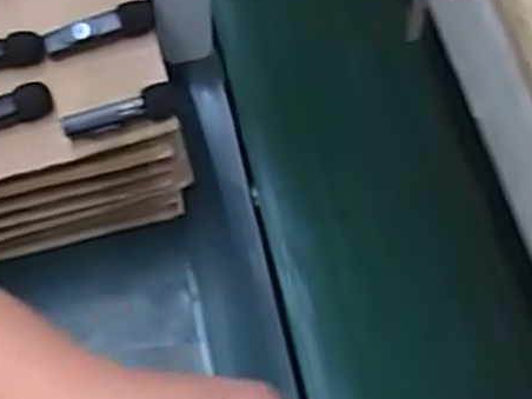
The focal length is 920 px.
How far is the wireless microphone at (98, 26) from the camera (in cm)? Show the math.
Edge pixels: (43, 44), (153, 13)
Actual size across the view ≈ 6.7 cm
Size in pixels = √((153 - 43)² + (44 - 13)²) = 114 px
Distance from the camera = focal length × actual size / size in pixels = 920 × 6.7 / 114 = 54.1 cm
